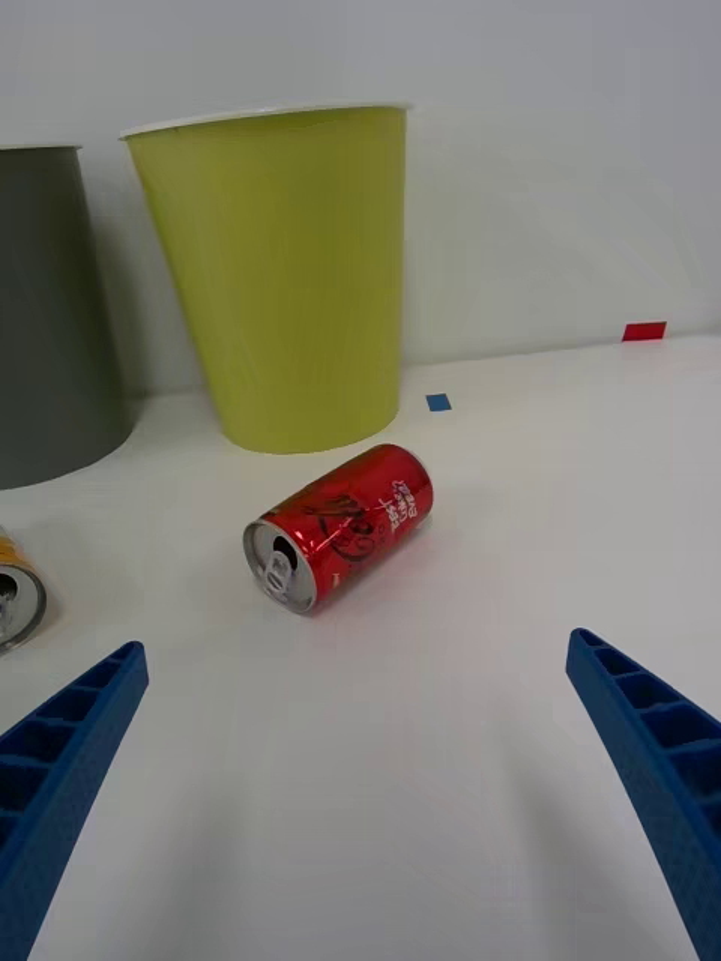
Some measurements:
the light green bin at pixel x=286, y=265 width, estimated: 17 centimetres.
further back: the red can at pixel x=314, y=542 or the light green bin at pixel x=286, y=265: The light green bin.
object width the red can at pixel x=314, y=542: 5 centimetres.
